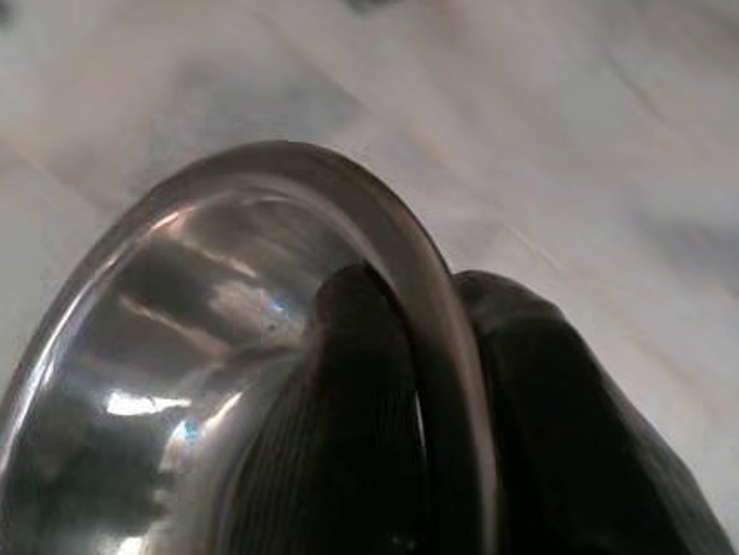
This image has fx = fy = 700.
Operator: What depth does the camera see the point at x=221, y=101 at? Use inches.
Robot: Approximately 26.5 in.
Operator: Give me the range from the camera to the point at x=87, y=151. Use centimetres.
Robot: Approximately 65.8 cm.
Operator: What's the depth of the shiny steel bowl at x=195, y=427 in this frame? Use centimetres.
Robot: Approximately 15.7 cm.
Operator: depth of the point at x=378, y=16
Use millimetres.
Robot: Approximately 702 mm.
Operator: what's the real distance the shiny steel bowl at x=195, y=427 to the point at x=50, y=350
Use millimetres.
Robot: Approximately 39 mm.
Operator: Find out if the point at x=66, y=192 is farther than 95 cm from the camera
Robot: No.
